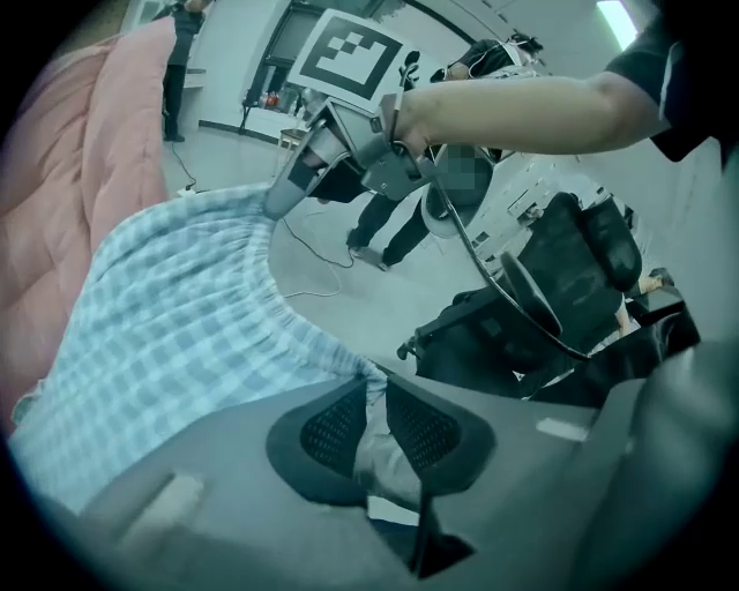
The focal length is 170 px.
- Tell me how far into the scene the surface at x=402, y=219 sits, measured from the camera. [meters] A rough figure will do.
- Depth: 2.01 meters.
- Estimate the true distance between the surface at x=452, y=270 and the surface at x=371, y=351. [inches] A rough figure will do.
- The distance is about 59 inches.
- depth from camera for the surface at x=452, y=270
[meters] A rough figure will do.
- Close to 1.91 meters.
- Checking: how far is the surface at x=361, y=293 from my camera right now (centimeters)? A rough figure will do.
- The depth is 105 centimeters.
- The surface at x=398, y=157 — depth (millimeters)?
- About 132 millimeters.
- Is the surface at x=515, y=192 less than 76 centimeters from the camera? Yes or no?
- no
